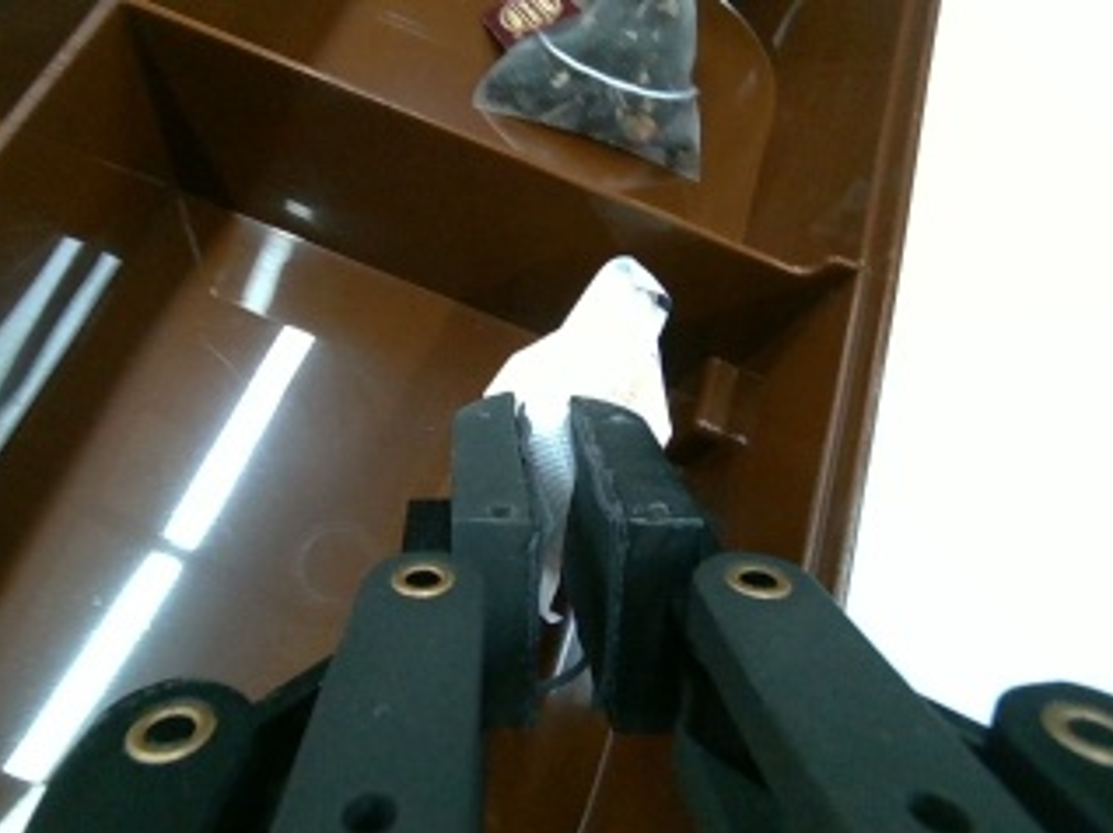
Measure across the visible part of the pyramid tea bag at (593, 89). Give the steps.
Physical span ≈ 5.0 cm
Edge pixels: (477, 89), (694, 89)
Span in the image = 694 - 477 = 217 px
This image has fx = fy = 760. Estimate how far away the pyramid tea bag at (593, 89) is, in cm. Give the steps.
Depth = focal length * physical span / span in the image = 760 * 5.0 / 217 = 17.5 cm
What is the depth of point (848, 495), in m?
0.10
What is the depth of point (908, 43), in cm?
13.1
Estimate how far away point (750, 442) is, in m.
0.13
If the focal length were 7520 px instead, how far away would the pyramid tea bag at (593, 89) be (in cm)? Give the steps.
Depth = focal length * physical span / span in the image = 7520 * 5.0 / 217 = 173.3 cm
